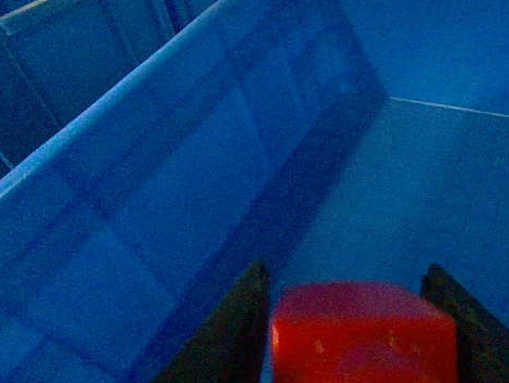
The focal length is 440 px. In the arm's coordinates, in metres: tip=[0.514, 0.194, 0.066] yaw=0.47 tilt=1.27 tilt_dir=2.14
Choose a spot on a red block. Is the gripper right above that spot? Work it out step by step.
Red block: pixel (362, 352)
Going straight down, the gripper lands: below the image
Gap right in the image ≈ 0.006 m
Gap up in the image ≈ -0.023 m (measured parallel to the ground, though from here the point appears above the landing spot)
Image right, in the arm's axes = (cos(yaw), sin(yaw)) = (cos(0.47), sin(0.47)) = (0.892, 0.453)
Image up, in the arm's axes = (-sin(yaw), cos(yaw)) = (-0.453, 0.892)
Move = gap right × image right + gap up × image up = 0.006 × (0.892, 0.453) + (-0.023) × (-0.453, 0.892) = (0.016, -0.018) m
Target = tip + move = (0.514, 0.194) + (0.016, -0.018) = (0.530, 0.176) m
Length of the move = √(0.016² + (-0.018)²) = 0.024 m
Lined up (within 0.02 m)? 0.024 ≥ 0.02, so no
